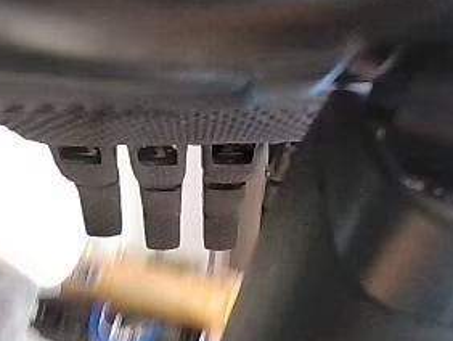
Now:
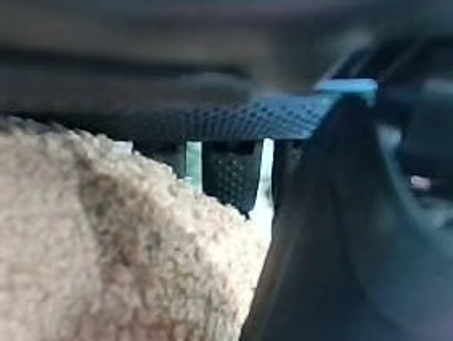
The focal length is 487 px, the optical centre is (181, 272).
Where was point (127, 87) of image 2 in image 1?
on the gripper
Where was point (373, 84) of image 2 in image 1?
on the gripper
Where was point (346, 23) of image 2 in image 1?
on the gripper
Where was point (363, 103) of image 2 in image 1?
on the gripper
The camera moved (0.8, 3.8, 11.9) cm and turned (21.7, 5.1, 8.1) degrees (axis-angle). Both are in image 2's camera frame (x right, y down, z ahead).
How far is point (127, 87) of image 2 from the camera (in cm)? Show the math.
Same point in image 1: it moves with the camera, so can't triangulate
Estimated depth ≈ 5.8 cm
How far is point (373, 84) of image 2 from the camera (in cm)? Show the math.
Same point in image 1: it moves with the camera, so can't triangulate
Estimated depth ≈ 5.4 cm
